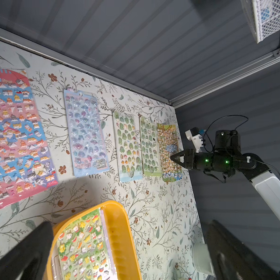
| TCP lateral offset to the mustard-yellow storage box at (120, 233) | 1.7cm to the left |
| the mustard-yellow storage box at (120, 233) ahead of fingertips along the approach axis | 14.9cm |
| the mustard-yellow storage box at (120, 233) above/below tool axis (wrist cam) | 22.3cm down |
